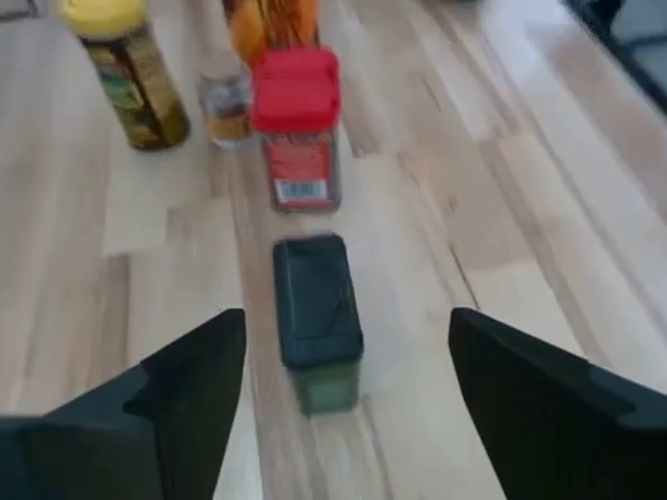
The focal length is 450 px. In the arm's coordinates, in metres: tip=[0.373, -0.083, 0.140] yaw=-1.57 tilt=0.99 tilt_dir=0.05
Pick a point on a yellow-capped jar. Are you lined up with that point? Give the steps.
Yellow-capped jar: at (107, 22)
Where the gripper would land if lowered straight down: (360, 459)
Offset right in the image: about -0.127 m
Offset up in the image: about 0.206 m
Image right, in the arm's axes = (cos(yaw), sin(yaw)) = (cos(-1.57), sin(-1.57)) = (0.001, -1.000)
Image up, in the arm's axes = (-sin(yaw), cos(yaw)) = (1.000, 0.001)
Move = offset right * image right + offset up * image up = -0.127 * (0.001, -1.000) + 0.206 * (1.000, 0.001) = (0.206, 0.127) m
Goal = tip + move = (0.373, -0.083) + (0.206, 0.127) = (0.579, 0.044) m
Distance to move = sqrt(0.206^2 + 0.127^2) = 0.242 m
Lined up (within 0.02 m)? 0.242 >= 0.02, so no
